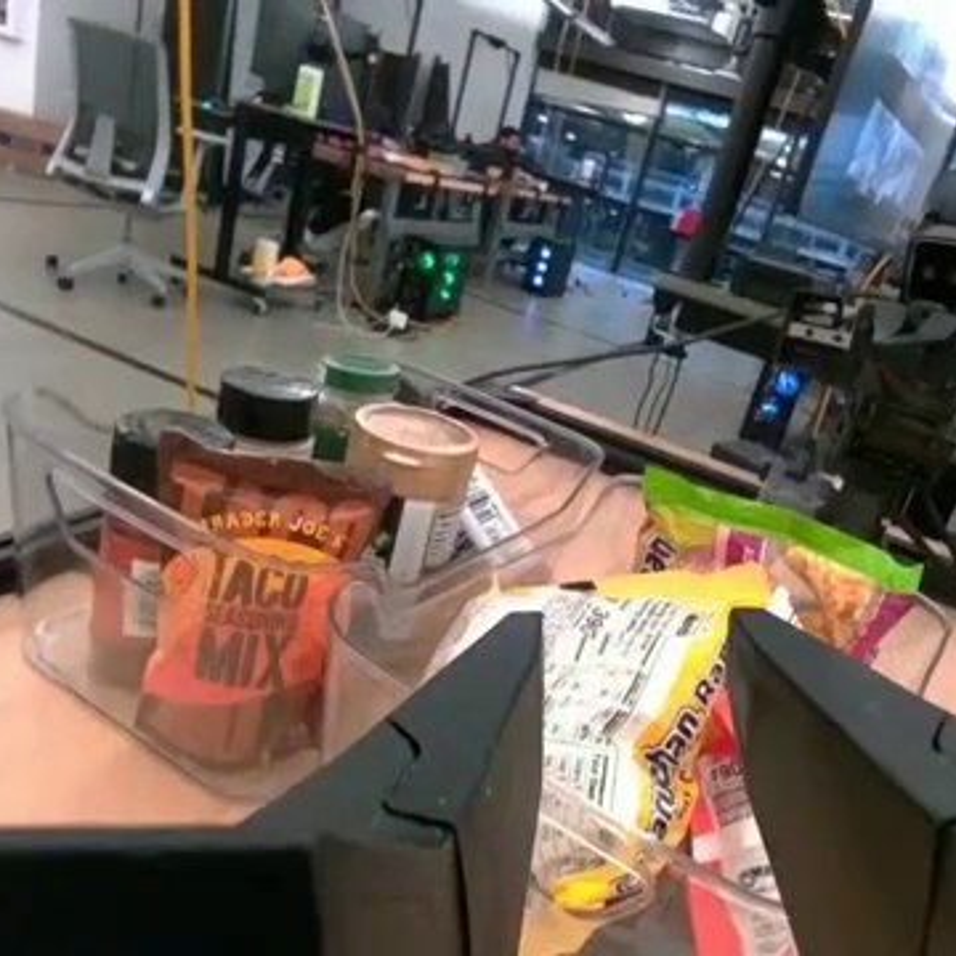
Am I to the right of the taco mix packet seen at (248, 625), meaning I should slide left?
Yes
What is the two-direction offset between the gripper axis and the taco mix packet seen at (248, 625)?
11.2cm left, 8.7cm down
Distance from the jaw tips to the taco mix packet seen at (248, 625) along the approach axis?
15.9cm
